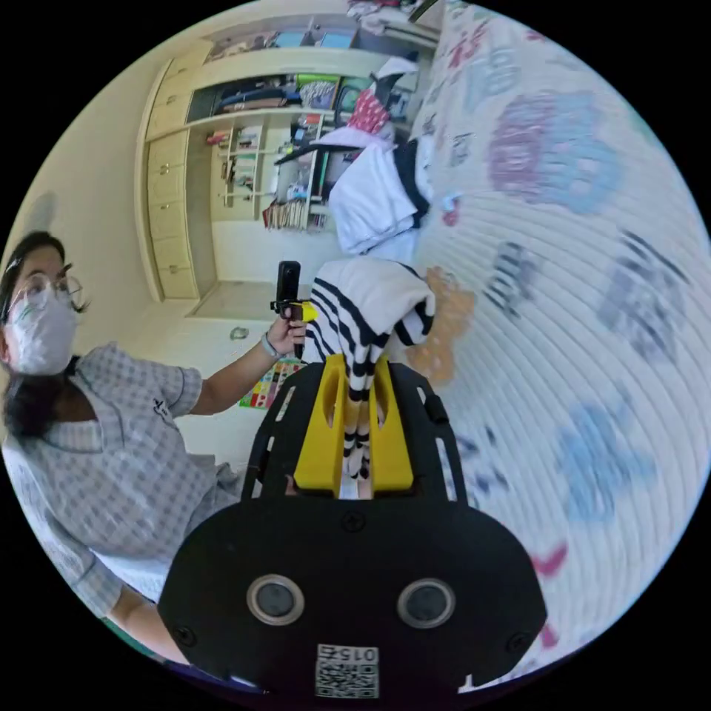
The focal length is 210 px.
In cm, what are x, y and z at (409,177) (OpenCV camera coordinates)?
(8.7, -31.2, 26.4)

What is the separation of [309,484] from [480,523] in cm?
5.2

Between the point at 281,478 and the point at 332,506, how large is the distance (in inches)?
0.82

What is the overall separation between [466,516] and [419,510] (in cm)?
1.4

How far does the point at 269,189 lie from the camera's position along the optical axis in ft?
5.489

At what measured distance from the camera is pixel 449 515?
0.044 metres

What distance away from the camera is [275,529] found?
0.135 feet

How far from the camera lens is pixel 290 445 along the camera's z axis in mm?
69

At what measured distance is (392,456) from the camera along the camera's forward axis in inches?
2.58

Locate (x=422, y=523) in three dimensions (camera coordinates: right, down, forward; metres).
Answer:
(0.017, 0.042, 0.043)

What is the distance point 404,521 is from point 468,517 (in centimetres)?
1.8

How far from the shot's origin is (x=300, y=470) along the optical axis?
61 mm

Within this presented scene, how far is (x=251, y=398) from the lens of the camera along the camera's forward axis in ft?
4.159

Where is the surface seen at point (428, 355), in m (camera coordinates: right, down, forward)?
(0.097, -0.009, 0.276)

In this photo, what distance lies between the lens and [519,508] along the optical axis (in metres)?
0.101

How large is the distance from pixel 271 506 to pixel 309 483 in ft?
0.048

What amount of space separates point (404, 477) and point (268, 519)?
0.042 m

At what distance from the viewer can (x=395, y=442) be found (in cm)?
7.0
